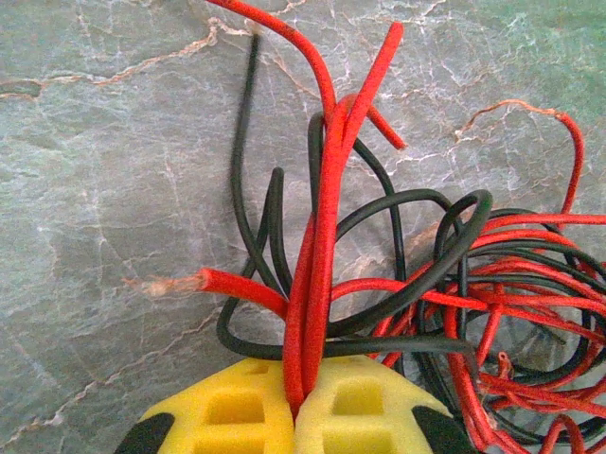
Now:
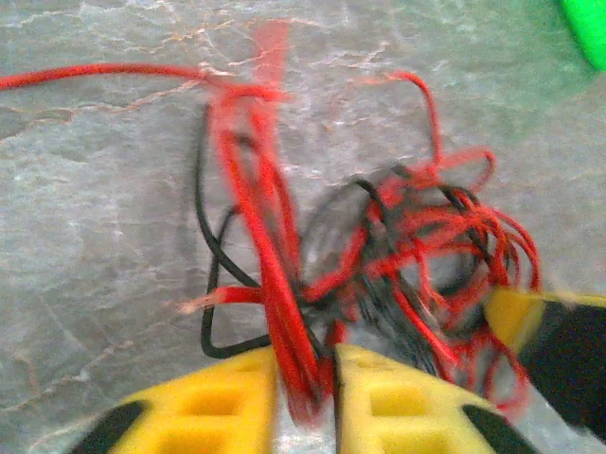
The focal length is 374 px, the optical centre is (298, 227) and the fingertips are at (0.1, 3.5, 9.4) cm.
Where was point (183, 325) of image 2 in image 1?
[183, 354]
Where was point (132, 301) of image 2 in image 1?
[119, 326]
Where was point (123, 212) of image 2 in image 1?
[107, 213]
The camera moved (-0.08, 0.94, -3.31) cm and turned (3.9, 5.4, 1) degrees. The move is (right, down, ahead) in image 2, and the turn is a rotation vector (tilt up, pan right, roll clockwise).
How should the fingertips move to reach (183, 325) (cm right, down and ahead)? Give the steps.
Match in image 1: (183, 354)
Lens distortion: small
Corrected for the turn = (183, 354) rotated by (-3.9, -5.4, -1) degrees = (142, 391)
Disparity in y = 391 - 325 = 66 px
Pixels from centre = 391 - 227 = 164 px
Depth = (focal length * move down - pixels from centre * move ahead) / disparity = (374 * 0.94 - 164 * (-3.31)) / 66 = (351.56 - (-542.84)) / 66 = 894.4 / 66 = 13.6 cm
Right of the camera = (x - centre x) * depth / focal length = (183 - 298) * 13.6 / 374 = -4.2 cm
Down from the camera = (y - centre y) * depth / focal length = (325 - 227) * 13.6 / 374 = 3.6 cm
Offset = (right, down, depth) - fingertips = (-4.2, 3.6, 13.6) - (0.1, 3.5, 9.4) = (-4.3, 0.1, 4.2) cm
Between the fingers? no
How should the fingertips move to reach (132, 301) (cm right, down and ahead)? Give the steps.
Match in image 1: (119, 326)
Lens distortion: small
Corrected for the turn = (119, 326) rotated by (-3.9, -5.4, -1) degrees = (71, 364)
Disparity in y = 364 - 301 = 63 px
Pixels from centre = 364 - 227 = 137 px
Depth = (focal length * move down - pixels from centre * move ahead) / disparity = (374 * 0.94 - 137 * (-3.31)) / 63 = (351.56 - (-453.47)) / 63 = 805.03 / 63 = 12.8 cm
Right of the camera = (x - centre x) * depth / focal length = (132 - 298) * 12.8 / 374 = -5.7 cm
Down from the camera = (y - centre y) * depth / focal length = (301 - 227) * 12.8 / 374 = 2.5 cm
Offset = (right, down, depth) - fingertips = (-5.7, 2.5, 12.8) - (0.1, 3.5, 9.4) = (-5.8, -1.0, 3.4) cm
Between the fingers? no
